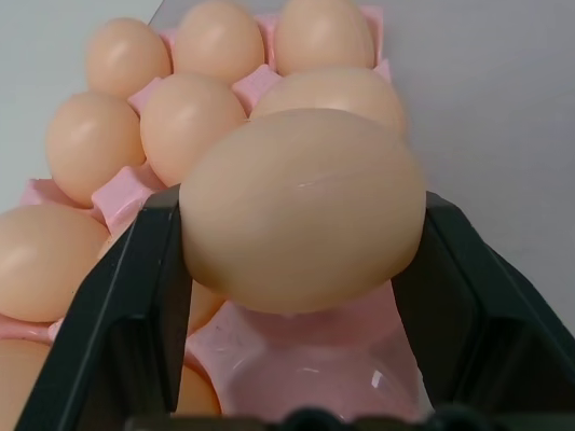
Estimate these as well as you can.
Does the light orange-tan egg at column 302, row 210 measure less than 3 centimetres from side to side? Format: JSON

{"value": false}

Depth reading at the light orange-tan egg at column 302, row 210? Use centimeters. Format: JSON

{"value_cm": 7.1}

how far away is the bare pink cup at column 300, row 371 from the camera in this shot
Use centimeters. Format: JSON

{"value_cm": 10.8}

